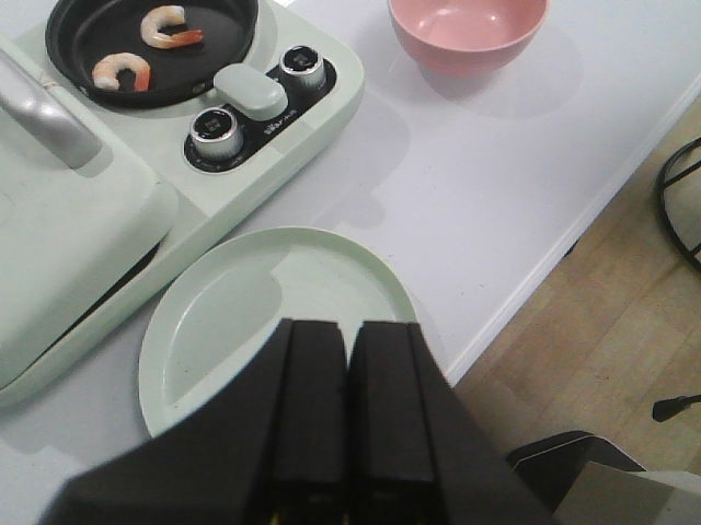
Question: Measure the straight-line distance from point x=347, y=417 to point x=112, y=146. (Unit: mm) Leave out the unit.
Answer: 284

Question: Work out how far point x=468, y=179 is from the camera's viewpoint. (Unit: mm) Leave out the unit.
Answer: 436

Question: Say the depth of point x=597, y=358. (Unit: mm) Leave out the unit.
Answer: 1187

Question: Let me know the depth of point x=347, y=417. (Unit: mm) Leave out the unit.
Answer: 86

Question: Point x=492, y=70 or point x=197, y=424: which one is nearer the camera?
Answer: point x=197, y=424

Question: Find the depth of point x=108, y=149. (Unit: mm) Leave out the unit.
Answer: 317

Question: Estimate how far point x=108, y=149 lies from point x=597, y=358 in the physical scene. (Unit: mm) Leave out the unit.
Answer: 1149

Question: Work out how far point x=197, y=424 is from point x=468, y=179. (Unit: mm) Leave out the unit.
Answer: 385

